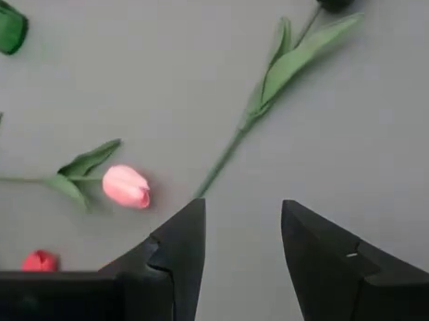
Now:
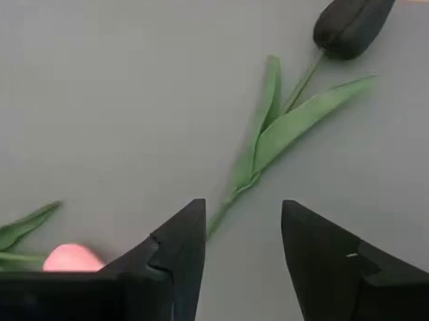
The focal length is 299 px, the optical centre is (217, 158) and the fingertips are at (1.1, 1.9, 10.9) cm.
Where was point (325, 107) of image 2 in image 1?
[320, 43]
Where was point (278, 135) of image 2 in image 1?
[282, 67]
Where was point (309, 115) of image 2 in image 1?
[306, 49]
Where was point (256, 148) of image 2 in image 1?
[265, 81]
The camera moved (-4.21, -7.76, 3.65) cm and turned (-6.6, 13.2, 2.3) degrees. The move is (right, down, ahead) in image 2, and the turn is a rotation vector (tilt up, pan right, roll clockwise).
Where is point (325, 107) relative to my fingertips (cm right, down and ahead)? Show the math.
Match in image 1: (320, 43)
Lens distortion: small
Without the rotation = (320, 43) rotated by (6.6, -13.2, -2.3) degrees = (245, 6)
Disparity in y = 6 − 107 = -101 px
Pixels from centre = 6 − 158 = -152 px
Depth = (focal length × move down − pixels from centre × move ahead) / disparity = (299 × (-7.76) − (-152) × 3.65) / (-101) = (-2320.24 − (-554.8)) / (-101) = -1765.44 / (-101) = 17.5 cm
Right of the camera = (x − centre x) × depth / focal length = (325 − 217) × 17.5 / 299 = 6.3 cm
Down from the camera = (y − centre y) × depth / focal length = (107 − 158) × 17.5 / 299 = -3.0 cm
Offset = (right, down, depth) − fingertips = (6.3, -3.0, 17.5) − (1.1, 1.9, 10.9) = (5.2, -4.9, 6.6) cm
Would the fingertips close on that exact spot? no
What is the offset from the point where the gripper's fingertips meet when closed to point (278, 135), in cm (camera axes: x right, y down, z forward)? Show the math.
Match in image 1: (282, 67)
Lens distortion: small
Without the rotation = (282, 67) rotated by (6.6, -13.2, -2.3) degrees = (209, 29)
Disparity in y = 29 − 135 = -106 px
Pixels from centre = 29 − 158 = -129 px
Depth = (focal length × move down − pixels from centre × move ahead) / disparity = (299 × (-7.76) − (-129) × 3.65) / (-106) = (-2320.24 − (-470.85)) / (-106) = -1849.39 / (-106) = 17.4 cm
Right of the camera = (x − centre x) × depth / focal length = (278 − 217) × 17.4 / 299 = 3.5 cm
Down from the camera = (y − centre y) × depth / focal length = (135 − 158) × 17.4 / 299 = -1.3 cm
Offset = (right, down, depth) − fingertips = (3.5, -1.3, 17.4) − (1.1, 1.9, 10.9) = (2.4, -3.2, 6.5) cm
Would the fingertips close on that exact spot? no
